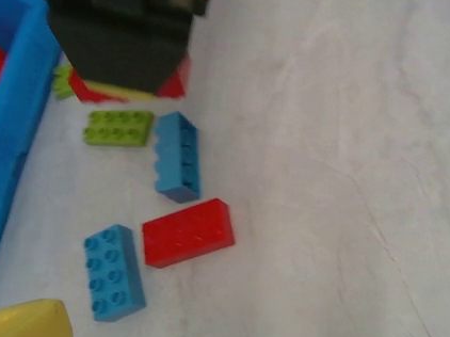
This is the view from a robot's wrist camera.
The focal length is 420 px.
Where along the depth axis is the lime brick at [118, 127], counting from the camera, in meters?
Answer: about 0.361 m
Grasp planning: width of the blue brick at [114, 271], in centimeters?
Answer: about 3.5 cm
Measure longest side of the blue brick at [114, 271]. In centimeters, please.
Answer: about 6.5 cm
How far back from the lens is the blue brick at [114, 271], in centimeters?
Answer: about 29.6 cm
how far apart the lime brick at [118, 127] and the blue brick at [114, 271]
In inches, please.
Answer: about 5.0 in
